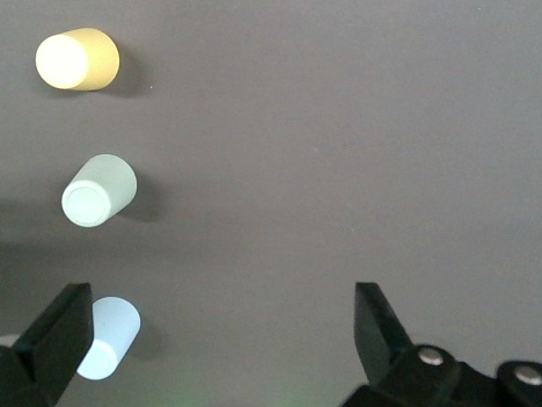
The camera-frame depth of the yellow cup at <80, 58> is 47.1 cm.
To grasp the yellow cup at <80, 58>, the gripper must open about 6.9 cm.
